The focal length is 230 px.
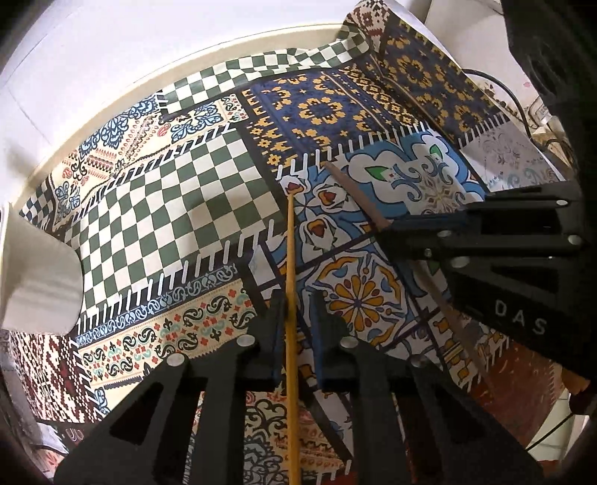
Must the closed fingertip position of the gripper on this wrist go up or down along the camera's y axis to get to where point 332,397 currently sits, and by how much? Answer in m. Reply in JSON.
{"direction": "down", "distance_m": 0.056}

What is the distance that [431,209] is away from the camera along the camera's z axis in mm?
148

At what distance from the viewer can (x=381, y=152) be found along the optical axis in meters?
0.166

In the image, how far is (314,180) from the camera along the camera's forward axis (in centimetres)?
15.4

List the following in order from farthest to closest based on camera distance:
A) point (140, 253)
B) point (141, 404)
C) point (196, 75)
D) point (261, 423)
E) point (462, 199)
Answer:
1. point (196, 75)
2. point (462, 199)
3. point (140, 253)
4. point (261, 423)
5. point (141, 404)

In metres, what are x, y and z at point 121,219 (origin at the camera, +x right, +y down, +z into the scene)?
(-0.142, -0.017, 0.143)

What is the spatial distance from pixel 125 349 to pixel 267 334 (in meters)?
0.117

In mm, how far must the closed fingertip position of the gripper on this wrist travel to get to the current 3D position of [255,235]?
47

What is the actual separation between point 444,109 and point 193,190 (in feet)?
0.816

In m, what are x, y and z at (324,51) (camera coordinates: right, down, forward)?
(0.031, -0.229, 0.207)

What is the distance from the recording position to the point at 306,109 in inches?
7.22

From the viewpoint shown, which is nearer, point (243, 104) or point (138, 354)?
point (138, 354)

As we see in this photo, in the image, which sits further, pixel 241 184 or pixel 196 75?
pixel 196 75

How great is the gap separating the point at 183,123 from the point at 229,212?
0.118 m

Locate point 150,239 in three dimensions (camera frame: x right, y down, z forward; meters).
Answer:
(-0.106, -0.001, 0.139)

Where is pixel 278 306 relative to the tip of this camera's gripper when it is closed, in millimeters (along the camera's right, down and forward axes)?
(-9, -5, -28)

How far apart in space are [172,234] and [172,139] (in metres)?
0.097

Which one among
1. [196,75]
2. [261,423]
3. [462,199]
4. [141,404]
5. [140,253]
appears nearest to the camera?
[141,404]

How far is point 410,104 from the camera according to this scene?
197 millimetres

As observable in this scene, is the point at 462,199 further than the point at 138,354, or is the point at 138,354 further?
the point at 462,199

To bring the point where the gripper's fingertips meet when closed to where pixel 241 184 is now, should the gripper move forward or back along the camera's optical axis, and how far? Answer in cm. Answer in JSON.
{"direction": "forward", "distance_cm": 2.2}

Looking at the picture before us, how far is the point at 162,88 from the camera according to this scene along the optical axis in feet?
0.559

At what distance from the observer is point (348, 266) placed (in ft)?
0.442

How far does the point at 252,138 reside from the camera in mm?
169

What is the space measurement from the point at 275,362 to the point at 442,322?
115mm

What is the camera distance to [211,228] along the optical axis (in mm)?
142

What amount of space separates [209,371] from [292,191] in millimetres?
118
